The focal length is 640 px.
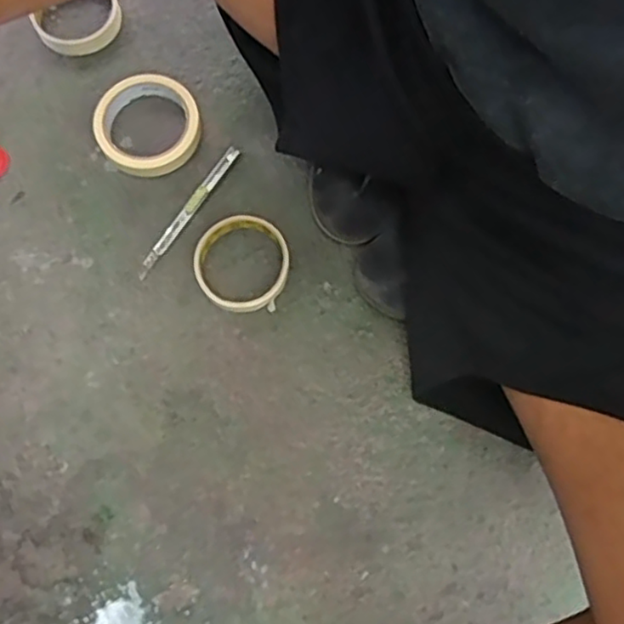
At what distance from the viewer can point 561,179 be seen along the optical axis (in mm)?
354

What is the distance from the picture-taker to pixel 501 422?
1.840ft

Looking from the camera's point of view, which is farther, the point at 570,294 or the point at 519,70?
the point at 570,294

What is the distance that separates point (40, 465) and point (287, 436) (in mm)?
210

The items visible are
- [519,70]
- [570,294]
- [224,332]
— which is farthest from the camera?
[224,332]

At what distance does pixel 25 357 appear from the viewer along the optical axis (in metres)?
0.565

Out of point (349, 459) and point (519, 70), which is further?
point (349, 459)

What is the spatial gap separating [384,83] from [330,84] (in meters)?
0.047

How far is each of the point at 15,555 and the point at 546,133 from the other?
0.507m

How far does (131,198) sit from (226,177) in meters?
0.092

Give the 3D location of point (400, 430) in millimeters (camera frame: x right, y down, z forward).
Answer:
(77, 103, 555)

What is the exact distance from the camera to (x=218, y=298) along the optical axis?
568 millimetres

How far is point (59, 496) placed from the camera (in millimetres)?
535

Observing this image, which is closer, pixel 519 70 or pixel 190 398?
pixel 519 70

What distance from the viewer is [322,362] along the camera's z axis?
1.867 ft

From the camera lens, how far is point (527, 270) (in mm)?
429

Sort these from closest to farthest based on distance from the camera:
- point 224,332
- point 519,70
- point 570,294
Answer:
point 519,70, point 570,294, point 224,332

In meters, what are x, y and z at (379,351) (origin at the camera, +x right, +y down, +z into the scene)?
(0.060, 0.035, 0.570)

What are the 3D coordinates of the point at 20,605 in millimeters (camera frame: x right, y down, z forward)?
(-235, 237, 515)

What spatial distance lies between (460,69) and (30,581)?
1.640 feet

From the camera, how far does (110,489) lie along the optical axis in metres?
0.538

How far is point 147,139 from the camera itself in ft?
2.029

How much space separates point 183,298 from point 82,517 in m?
0.203
